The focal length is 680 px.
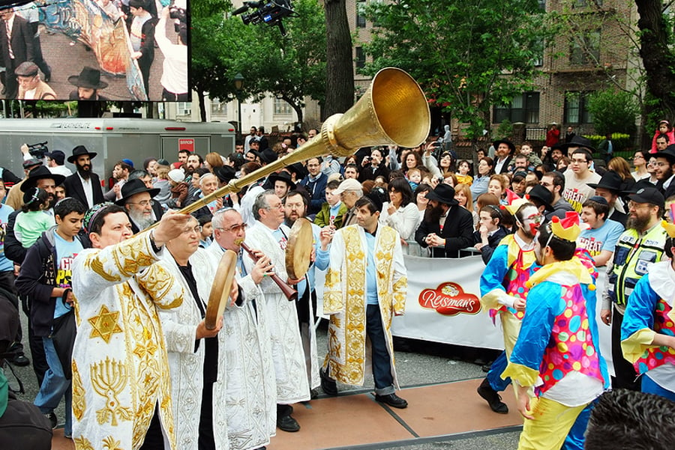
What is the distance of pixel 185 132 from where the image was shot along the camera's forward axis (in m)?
16.6

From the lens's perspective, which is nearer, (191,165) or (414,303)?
(414,303)

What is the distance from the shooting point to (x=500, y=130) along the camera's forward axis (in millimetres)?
26281

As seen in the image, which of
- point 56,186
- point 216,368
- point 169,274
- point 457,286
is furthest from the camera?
point 56,186

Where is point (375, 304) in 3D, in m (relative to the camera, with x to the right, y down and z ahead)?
(0.34, 0.72, 6.13)

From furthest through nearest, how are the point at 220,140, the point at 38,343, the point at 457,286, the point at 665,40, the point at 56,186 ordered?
the point at 220,140 → the point at 665,40 → the point at 56,186 → the point at 457,286 → the point at 38,343

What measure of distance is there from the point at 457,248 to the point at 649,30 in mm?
10167

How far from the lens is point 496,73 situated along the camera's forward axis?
14898 mm

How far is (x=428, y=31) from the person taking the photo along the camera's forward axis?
15055 mm

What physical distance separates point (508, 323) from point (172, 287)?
8.61 ft

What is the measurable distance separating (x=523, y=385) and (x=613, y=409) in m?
2.24

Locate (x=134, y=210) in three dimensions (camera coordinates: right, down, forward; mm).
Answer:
(-1926, -142, 6457)

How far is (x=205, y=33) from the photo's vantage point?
1284 inches

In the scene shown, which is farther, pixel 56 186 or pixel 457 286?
pixel 56 186

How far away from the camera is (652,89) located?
14859 mm

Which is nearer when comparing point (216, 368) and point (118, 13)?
point (216, 368)

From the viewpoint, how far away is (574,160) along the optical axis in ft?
28.2

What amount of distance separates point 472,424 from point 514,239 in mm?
1609

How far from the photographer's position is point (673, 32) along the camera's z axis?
16.4m

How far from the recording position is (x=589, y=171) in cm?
866

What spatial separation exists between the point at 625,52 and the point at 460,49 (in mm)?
17916

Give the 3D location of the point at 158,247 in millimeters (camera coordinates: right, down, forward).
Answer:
(-814, 102, 3096)

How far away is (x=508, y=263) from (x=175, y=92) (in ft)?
52.3
